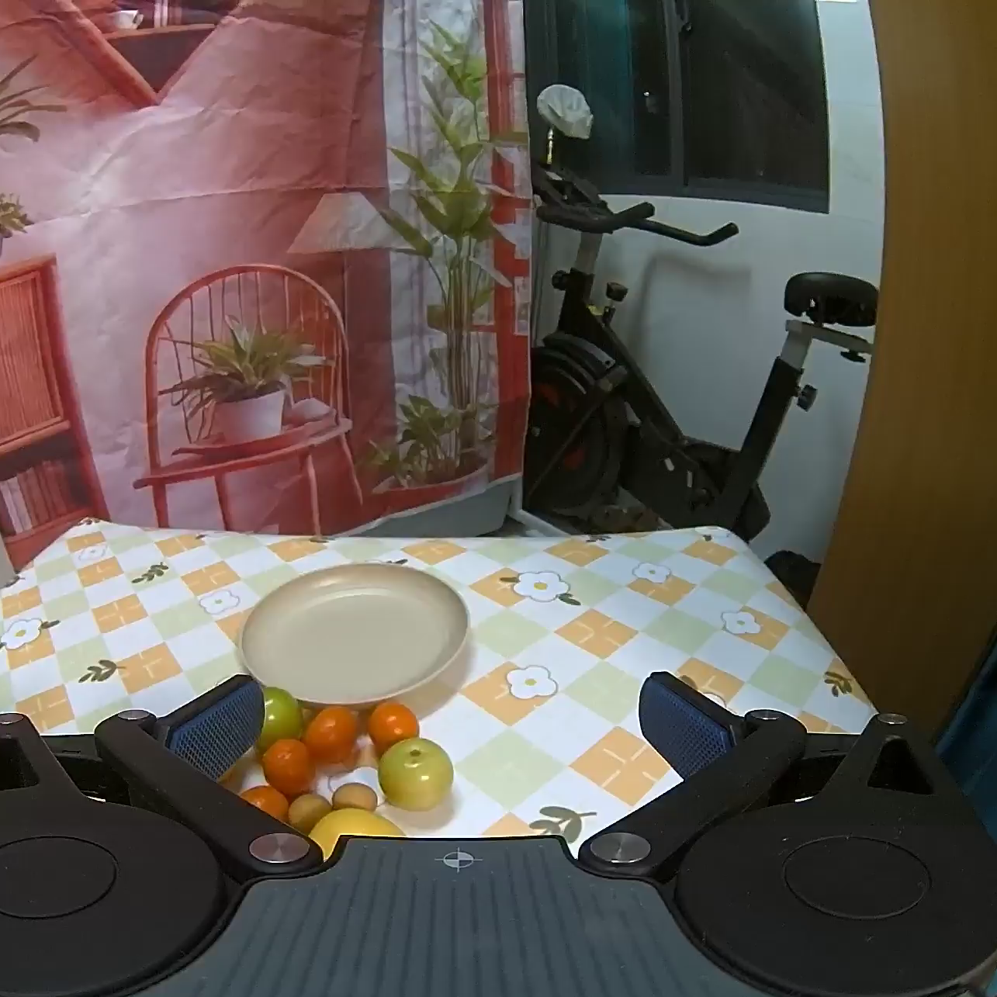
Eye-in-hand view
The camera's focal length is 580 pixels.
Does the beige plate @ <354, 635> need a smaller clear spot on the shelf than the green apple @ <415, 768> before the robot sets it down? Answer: no
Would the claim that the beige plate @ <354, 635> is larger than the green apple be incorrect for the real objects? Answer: no
